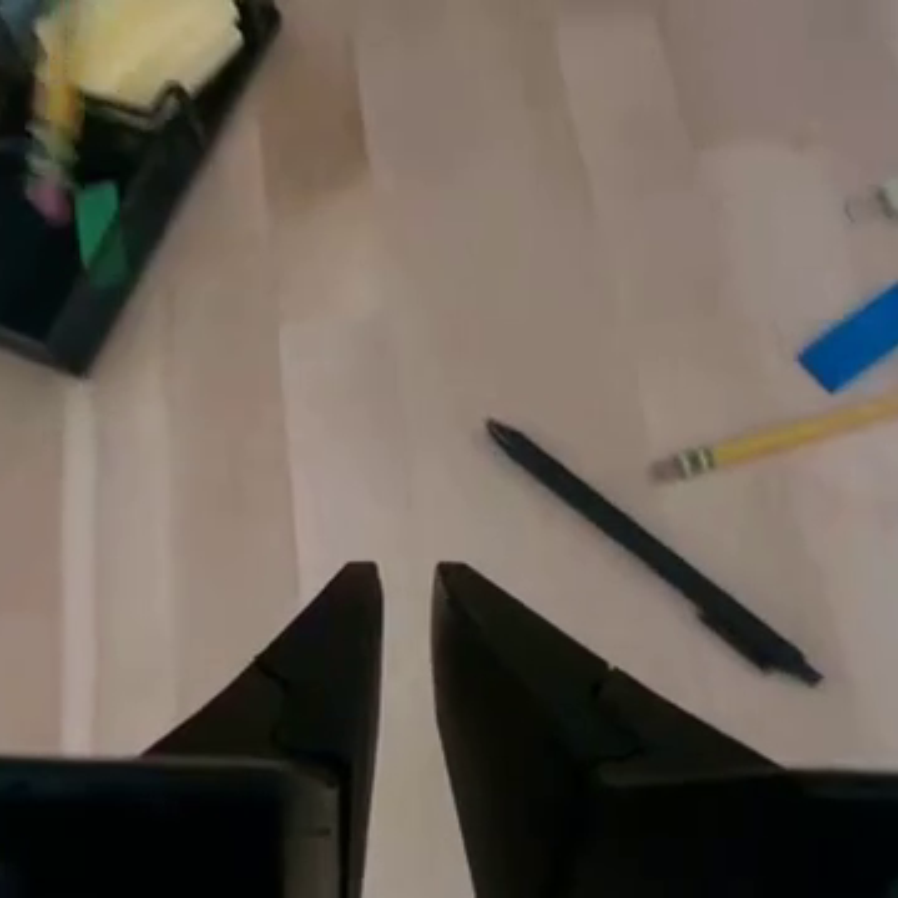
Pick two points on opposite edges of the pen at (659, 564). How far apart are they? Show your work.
Physical span ≈ 14.4 cm
Edges: (487, 426), (811, 685)
Span in pixels = √((811 − 487)² + (685 − 426)²) = 415 px
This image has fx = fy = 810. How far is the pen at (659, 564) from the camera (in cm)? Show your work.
Depth = focal length × physical span ÷ span in pixels = 810 × 14.4 ÷ 415 = 28.1 cm
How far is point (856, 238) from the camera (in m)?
0.327
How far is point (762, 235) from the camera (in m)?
0.331
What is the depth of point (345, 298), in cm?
34.4
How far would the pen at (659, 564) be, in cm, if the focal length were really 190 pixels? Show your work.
Depth = focal length × physical span ÷ span in pixels = 190 × 14.4 ÷ 415 = 6.6 cm
